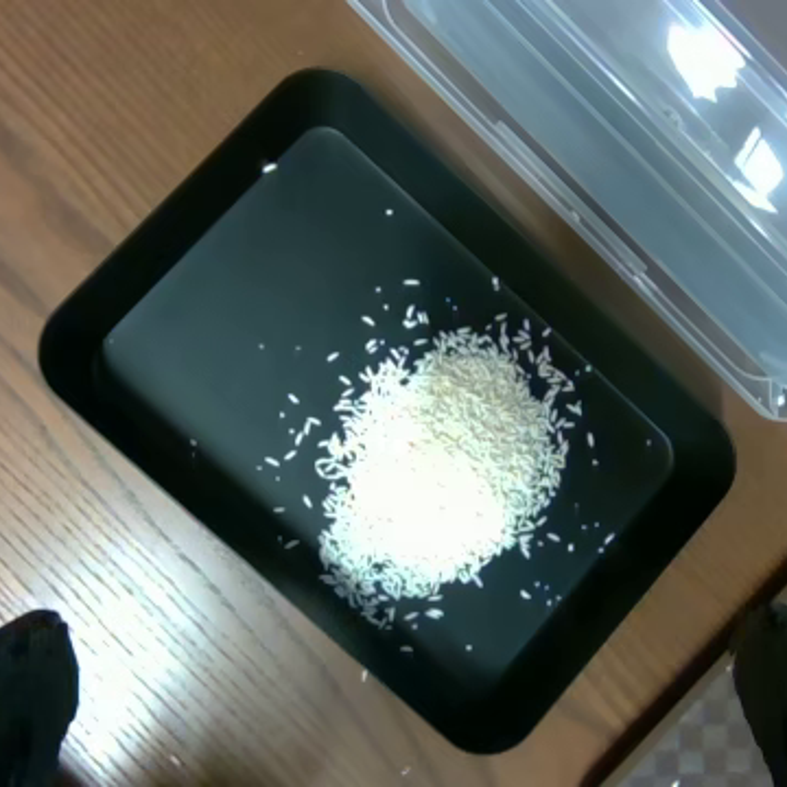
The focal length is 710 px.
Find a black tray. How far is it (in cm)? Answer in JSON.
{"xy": [320, 215], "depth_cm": 34.8}
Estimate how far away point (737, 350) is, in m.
0.363
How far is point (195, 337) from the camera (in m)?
0.340
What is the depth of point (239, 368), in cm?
34.1
